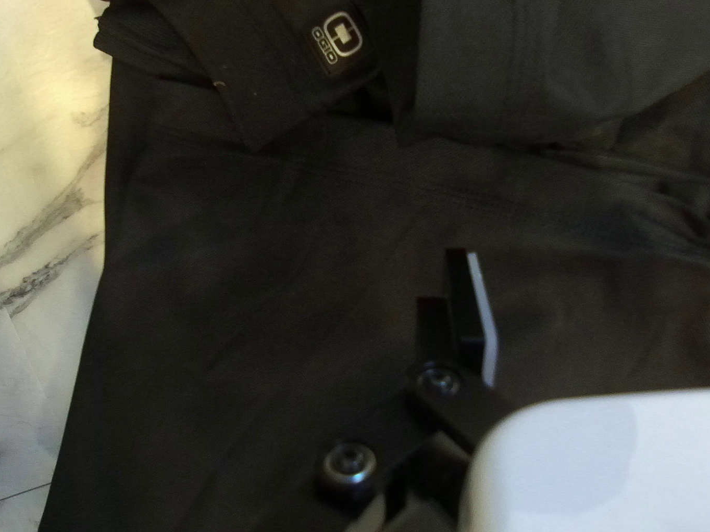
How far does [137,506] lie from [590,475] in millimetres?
250

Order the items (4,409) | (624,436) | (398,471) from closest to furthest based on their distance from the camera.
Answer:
(624,436) → (398,471) → (4,409)

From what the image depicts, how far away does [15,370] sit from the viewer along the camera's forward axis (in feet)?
1.010

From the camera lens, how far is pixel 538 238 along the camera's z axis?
208mm

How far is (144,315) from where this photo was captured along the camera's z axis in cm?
25.4

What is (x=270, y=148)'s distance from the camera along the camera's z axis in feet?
0.781

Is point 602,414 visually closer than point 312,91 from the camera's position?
Yes

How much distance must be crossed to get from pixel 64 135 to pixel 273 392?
0.161 metres

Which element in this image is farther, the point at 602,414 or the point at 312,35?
the point at 312,35

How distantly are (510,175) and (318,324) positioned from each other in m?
0.096

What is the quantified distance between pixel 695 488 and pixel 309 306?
18.0 centimetres

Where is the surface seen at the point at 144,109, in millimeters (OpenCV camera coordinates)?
(-91, -68, 253)

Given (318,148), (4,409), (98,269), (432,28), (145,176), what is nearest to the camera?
(432,28)

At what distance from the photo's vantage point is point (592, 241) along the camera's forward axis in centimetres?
20.4

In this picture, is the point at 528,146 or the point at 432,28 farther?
the point at 528,146

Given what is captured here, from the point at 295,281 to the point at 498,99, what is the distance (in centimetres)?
11.3

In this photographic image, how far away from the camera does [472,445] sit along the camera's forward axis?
8.5cm

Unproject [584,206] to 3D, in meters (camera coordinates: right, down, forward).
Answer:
(0.085, -0.022, 0.204)

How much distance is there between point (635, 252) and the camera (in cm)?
20.2

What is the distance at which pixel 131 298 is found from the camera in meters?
0.256

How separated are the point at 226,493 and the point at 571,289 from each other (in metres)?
0.170

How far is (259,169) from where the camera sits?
0.240 meters

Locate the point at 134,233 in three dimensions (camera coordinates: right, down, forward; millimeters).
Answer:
(-96, -14, 254)
